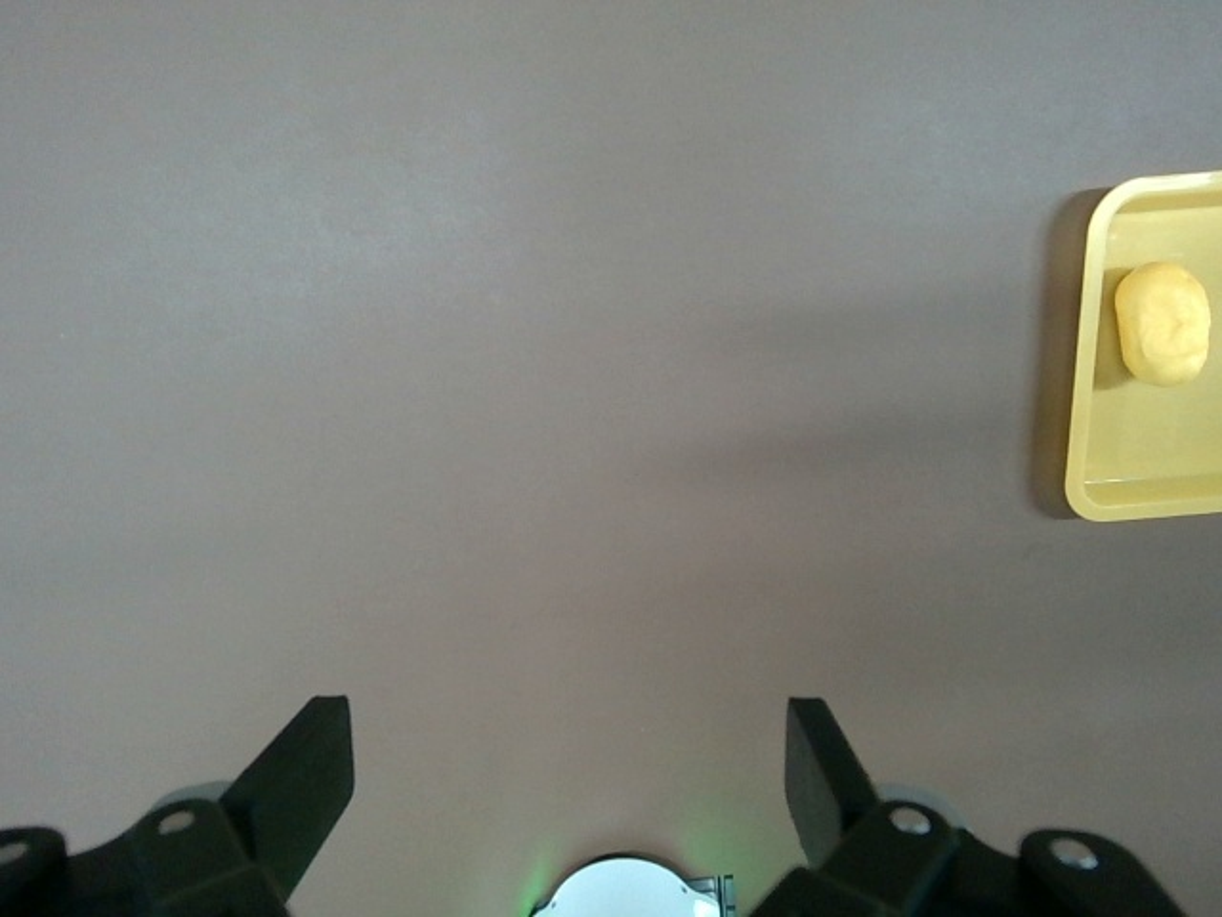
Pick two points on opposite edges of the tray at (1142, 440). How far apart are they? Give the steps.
True size ≈ 26.1 cm
Edge pixels: (1143, 178), (1143, 516)
Size in pixels = 516 − 178 = 338 px
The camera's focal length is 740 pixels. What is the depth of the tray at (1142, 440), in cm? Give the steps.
Distance from the camera = focal length × true size / size in pixels = 740 × 26.1 / 338 = 57.1 cm
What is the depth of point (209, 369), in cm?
55.5
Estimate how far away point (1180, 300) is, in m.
0.534
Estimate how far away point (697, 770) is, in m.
0.656
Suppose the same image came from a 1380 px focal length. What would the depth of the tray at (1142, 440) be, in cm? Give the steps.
Distance from the camera = focal length × true size / size in pixels = 1380 × 26.1 / 338 = 106.6 cm
